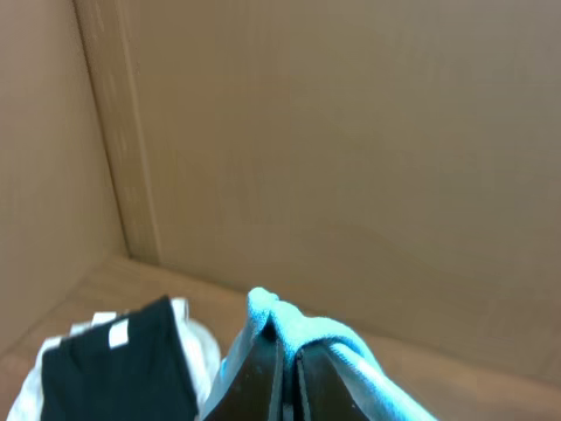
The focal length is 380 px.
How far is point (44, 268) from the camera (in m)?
0.697
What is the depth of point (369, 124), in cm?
55.1
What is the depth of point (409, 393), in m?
0.679
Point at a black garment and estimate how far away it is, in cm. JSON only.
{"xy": [124, 384], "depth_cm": 52.1}
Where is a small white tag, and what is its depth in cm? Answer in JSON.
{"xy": [119, 329], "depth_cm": 56.3}
